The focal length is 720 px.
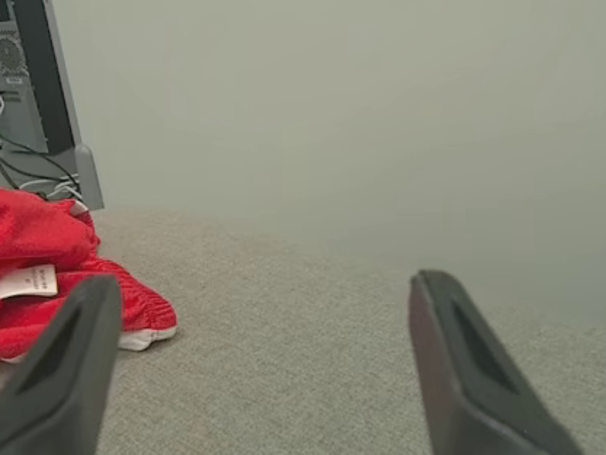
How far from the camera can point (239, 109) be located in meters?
0.95

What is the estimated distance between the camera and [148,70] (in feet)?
3.43

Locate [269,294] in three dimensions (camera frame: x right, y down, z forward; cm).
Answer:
(-2.1, 4.3, 45.9)

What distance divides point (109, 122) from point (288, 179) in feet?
1.28

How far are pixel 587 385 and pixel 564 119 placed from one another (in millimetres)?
370

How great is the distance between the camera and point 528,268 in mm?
755

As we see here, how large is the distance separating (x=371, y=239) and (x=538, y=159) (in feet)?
0.81

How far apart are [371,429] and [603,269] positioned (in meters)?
0.46

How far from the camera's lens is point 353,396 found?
0.35 metres

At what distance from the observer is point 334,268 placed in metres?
0.50

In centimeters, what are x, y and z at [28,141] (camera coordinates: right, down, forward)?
(-77.8, -24.4, 199.6)

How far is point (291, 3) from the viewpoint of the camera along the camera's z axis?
823 mm

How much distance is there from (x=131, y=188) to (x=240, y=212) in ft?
0.86

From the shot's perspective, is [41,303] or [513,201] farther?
[513,201]

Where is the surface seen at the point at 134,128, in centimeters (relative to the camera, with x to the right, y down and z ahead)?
(-26.8, -15.8, 113.1)

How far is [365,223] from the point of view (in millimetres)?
884

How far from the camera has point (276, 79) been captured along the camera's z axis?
2.899ft

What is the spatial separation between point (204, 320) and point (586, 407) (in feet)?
0.69

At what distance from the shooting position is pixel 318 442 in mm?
318
